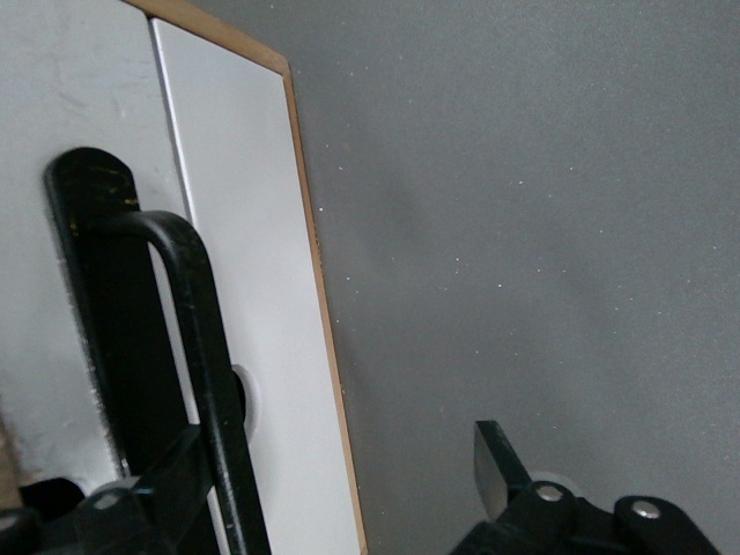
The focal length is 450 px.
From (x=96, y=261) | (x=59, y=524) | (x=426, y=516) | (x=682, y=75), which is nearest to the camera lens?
(x=59, y=524)

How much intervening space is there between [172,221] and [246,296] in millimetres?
76

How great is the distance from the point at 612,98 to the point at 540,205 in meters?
0.062

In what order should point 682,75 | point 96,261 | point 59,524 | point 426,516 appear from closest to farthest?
point 59,524, point 96,261, point 682,75, point 426,516

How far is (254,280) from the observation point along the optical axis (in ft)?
0.695

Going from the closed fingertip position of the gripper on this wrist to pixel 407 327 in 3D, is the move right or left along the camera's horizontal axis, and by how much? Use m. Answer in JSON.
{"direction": "right", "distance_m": 0.032}

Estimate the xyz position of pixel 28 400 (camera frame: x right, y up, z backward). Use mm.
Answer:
(-88, -30, -114)

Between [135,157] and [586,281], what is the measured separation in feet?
0.741

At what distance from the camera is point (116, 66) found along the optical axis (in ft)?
0.476

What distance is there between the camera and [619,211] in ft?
0.777

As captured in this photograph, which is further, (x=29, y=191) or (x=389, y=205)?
(x=389, y=205)

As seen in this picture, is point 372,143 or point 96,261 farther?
point 372,143

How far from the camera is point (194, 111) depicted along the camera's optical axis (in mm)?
181

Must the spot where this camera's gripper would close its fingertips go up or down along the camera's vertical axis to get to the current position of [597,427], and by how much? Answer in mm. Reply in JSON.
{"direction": "down", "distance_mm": 23}

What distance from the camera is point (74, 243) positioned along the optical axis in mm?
126

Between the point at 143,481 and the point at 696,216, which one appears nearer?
the point at 143,481

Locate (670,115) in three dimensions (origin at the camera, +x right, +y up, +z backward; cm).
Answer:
(14.8, 8.3, -22.1)

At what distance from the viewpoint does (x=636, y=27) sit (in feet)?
0.715

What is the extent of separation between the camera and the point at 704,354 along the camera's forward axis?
23.8cm

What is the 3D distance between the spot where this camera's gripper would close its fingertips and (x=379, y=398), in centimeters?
13.8

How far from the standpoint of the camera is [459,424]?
0.288 metres

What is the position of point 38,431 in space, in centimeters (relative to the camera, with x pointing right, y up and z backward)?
(-8.7, -3.9, -11.6)

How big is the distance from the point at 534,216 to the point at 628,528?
0.184 meters

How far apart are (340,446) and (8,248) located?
233 millimetres

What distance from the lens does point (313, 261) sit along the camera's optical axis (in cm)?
27.9

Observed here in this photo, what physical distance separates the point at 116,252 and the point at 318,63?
0.606ft

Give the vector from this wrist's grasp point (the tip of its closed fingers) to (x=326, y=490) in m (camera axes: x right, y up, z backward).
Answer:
(-0.018, -0.064, -0.107)
